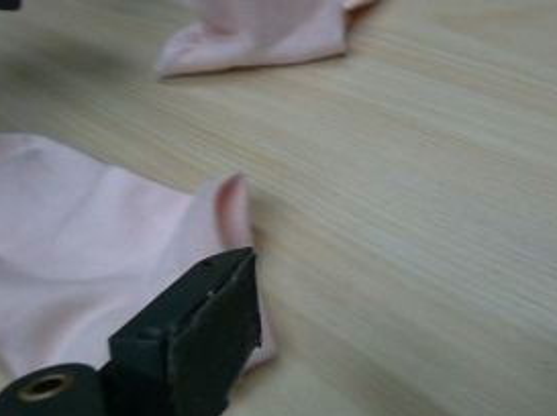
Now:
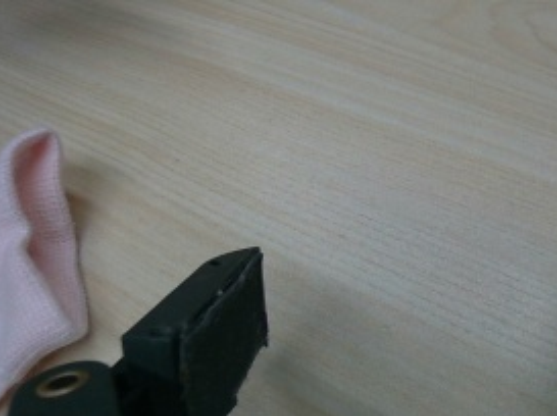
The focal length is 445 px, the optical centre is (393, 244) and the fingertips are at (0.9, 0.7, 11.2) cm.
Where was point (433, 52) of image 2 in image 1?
out of view
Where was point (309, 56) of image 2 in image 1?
[450, 90]
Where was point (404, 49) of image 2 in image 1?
[544, 81]
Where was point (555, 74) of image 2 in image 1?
out of view
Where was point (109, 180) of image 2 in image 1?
[277, 211]
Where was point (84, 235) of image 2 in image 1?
[262, 261]
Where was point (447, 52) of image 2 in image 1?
out of view
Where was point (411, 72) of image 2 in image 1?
[552, 105]
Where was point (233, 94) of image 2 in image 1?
[381, 129]
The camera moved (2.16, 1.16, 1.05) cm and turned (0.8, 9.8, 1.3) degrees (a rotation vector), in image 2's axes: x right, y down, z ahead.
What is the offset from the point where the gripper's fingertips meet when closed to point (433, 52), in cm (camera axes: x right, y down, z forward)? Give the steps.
In image 1: out of view, so can't triangulate
Estimated depth: about 15.6 cm
Right of the camera = (x - centre x) * depth / focal length = (433 - 393) * 15.6 / 445 = 1.4 cm
Down from the camera = (y - centre y) * depth / focal length = (52 - 244) * 15.6 / 445 = -6.7 cm
Offset = (right, down, depth) - fingertips = (1.4, -6.7, 15.6) - (0.9, 0.7, 11.2) = (0.5, -7.4, 4.4) cm
If I closed now, would that point be between the fingertips? no
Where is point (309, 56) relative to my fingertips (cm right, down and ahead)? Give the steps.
In image 1: (450, 90)
Lens distortion: small
Corrected for the turn = (450, 90) rotated by (-0.8, -9.8, -1.3) degrees = (370, 98)
Parallax in x = 370 - 309 = 61 px
Pixels from centre = 370 - 393 = -23 px
Depth = (focal length * move right - pixels from centre * move ahead) / parallax = (445 * 2.16 - (-23) * 1.05) / 61 = (961.2 - (-24.15)) / 61 = 985.35 / 61 = 16.2 cm
Right of the camera = (x - centre x) * depth / focal length = (309 - 393) * 16.2 / 445 = -3.1 cm
Down from the camera = (y - centre y) * depth / focal length = (56 - 244) * 16.2 / 445 = -6.8 cm
Offset = (right, down, depth) - fingertips = (-3.1, -6.8, 16.2) - (0.9, 0.7, 11.2) = (-4.0, -7.5, 5.0) cm
If I closed now, would that point be between the fingertips? no
